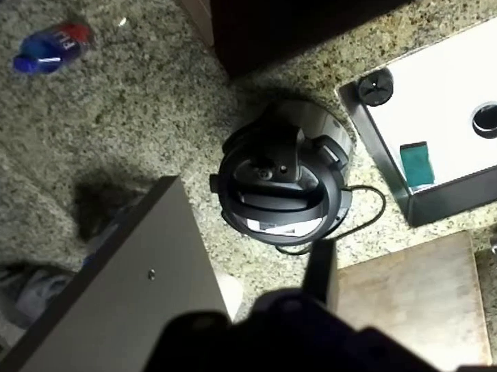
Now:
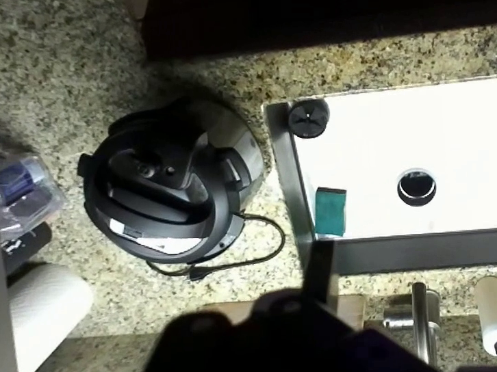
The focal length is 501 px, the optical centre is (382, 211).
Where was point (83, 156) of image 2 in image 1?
[212, 176]
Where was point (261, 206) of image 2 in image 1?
[358, 176]
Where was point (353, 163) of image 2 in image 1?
[425, 114]
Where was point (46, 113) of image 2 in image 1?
[165, 149]
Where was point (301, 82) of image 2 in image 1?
[363, 58]
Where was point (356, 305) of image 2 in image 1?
[463, 240]
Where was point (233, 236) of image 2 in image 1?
[345, 209]
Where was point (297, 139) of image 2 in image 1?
[370, 108]
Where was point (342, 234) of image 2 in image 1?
[433, 182]
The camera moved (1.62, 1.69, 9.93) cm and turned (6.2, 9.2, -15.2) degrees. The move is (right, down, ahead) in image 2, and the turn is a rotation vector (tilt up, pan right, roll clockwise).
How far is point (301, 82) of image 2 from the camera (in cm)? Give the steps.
Same point in image 1: (363, 58)
Lens distortion: small
Without the rotation = (363, 58) rotated by (-6.2, -9.2, 15.2) degrees = (317, 103)
Disparity in y = 103 - 82 = 21 px
Pixels from centre = 103 - 211 = -108 px
Depth = (focal length × move down - pixels from centre × move ahead) / disparity = (501 × 1.69 - (-108) × 9.93) / 21 = (846.69 - (-1072.44)) / 21 = 1919.13 / 21 = 91.4 cm
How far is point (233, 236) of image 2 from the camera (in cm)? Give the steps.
Same point in image 1: (345, 209)
Lens distortion: small
Without the rotation = (345, 209) rotated by (-6.2, -9.2, 15.2) degrees = (258, 243)
Disparity in x = 258 - 233 = 25 px
Pixels from centre = 258 - 382 = -124 px
Depth = (focal length × move right - pixels from centre × move ahead) / disparity = (501 × 1.62 - (-124) × 9.93) / 25 = (811.62 - (-1231.32)) / 25 = 2042.94 / 25 = 81.7 cm
